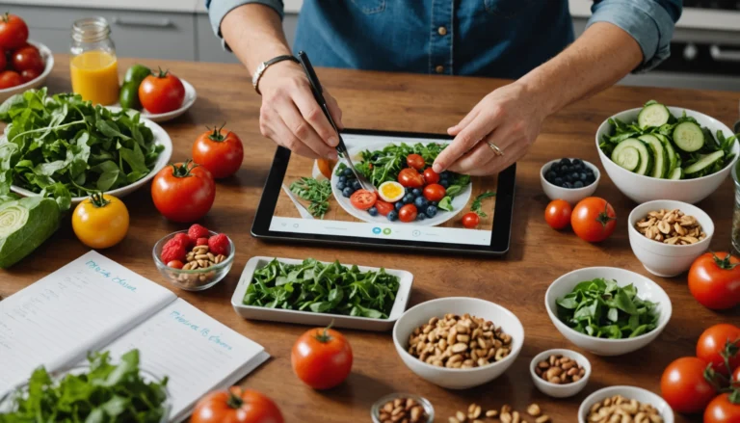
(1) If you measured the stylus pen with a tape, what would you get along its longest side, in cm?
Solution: 16 cm
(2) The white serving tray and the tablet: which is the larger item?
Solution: The tablet
